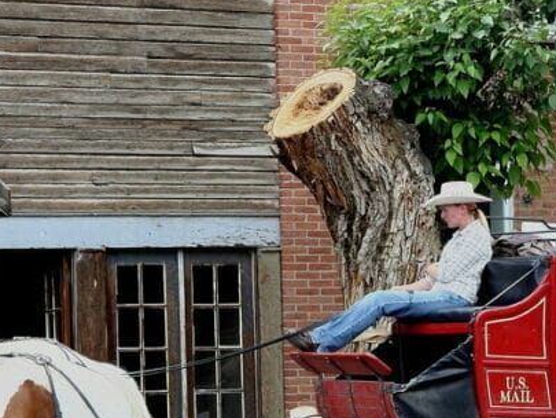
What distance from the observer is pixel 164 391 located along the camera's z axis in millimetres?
15427

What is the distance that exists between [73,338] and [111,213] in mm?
1085

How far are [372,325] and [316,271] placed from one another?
5587 millimetres

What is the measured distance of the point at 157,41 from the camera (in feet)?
51.2

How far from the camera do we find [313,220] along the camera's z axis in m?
15.7

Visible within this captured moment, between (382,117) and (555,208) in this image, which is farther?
(555,208)

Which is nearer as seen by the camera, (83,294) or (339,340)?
(339,340)

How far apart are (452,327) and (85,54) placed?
20.1 feet

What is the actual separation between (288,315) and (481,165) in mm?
2495

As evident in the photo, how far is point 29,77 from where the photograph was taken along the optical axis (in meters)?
15.2

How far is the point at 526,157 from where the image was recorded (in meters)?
14.2

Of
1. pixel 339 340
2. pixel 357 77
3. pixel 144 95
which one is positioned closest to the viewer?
pixel 339 340

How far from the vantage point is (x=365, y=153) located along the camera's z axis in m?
13.0

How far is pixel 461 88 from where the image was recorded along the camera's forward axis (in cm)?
1342

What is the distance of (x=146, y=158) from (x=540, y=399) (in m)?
6.09

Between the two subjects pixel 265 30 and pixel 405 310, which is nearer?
pixel 405 310

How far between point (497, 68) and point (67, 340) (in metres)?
4.21

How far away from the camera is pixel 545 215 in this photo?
53.0 feet

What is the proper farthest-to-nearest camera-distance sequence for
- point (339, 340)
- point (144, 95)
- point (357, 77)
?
1. point (144, 95)
2. point (357, 77)
3. point (339, 340)

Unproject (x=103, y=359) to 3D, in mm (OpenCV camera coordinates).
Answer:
(-1433, 1235, 15055)

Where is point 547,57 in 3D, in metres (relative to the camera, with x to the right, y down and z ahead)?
(1.97, -1.11, 13.44)

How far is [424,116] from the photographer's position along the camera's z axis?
13.6m

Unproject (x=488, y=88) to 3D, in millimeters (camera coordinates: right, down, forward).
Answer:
(1604, -916, 14031)
